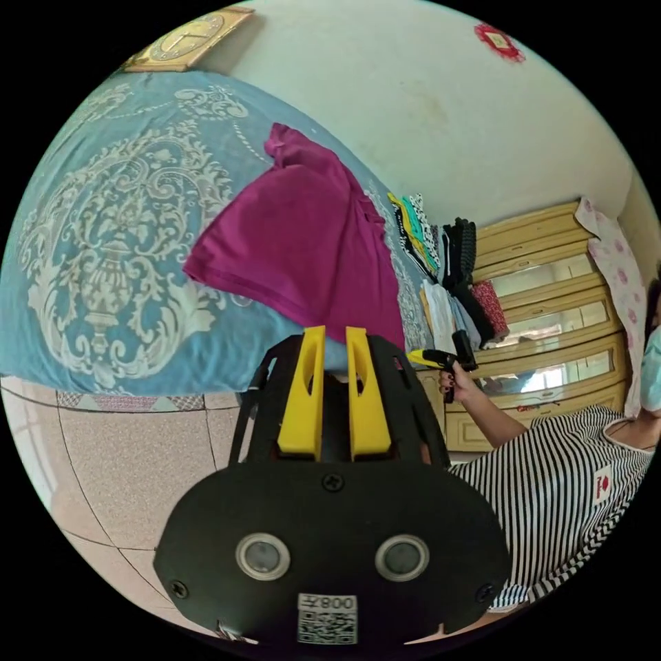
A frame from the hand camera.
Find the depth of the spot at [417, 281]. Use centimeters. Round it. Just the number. 84
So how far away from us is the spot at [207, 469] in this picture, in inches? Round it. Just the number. 21
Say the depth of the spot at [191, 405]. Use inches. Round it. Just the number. 21
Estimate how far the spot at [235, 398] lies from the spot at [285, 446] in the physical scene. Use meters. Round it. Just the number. 0.73
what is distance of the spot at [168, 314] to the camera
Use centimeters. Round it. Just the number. 16
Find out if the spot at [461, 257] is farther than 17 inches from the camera Yes
